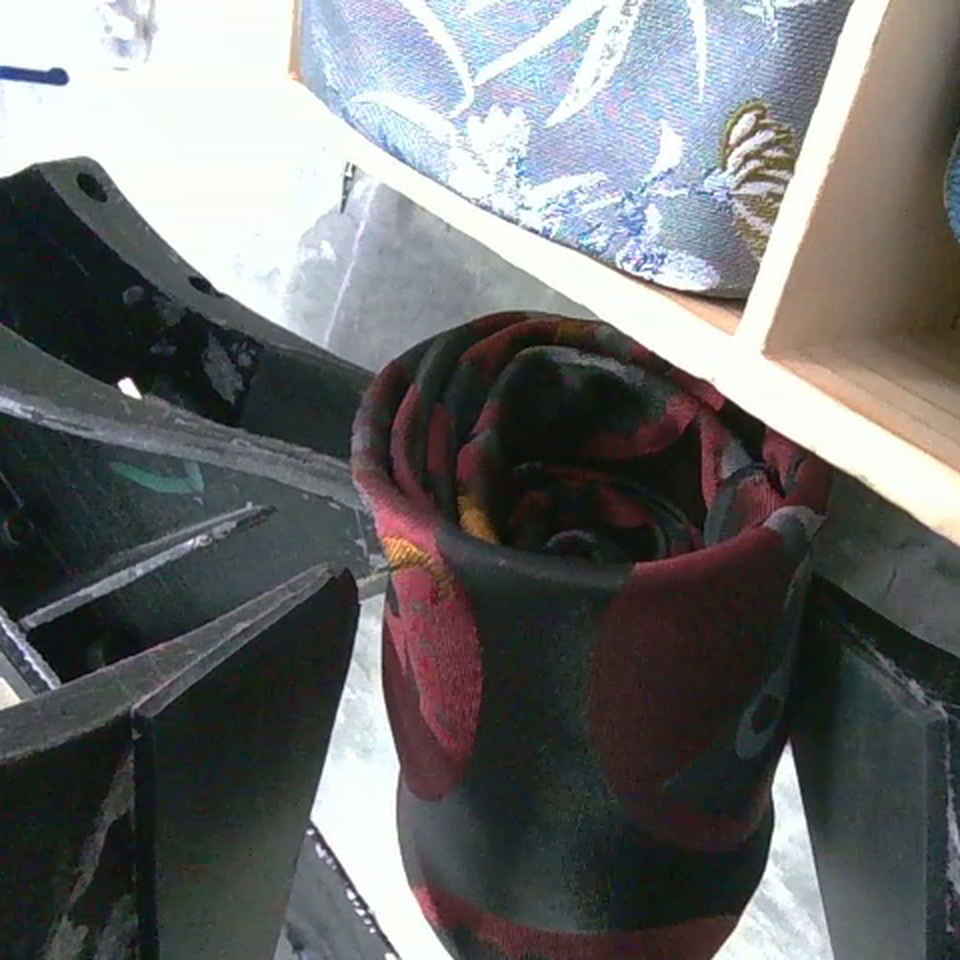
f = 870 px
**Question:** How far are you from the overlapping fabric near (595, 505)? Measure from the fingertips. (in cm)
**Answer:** About 2.2 cm

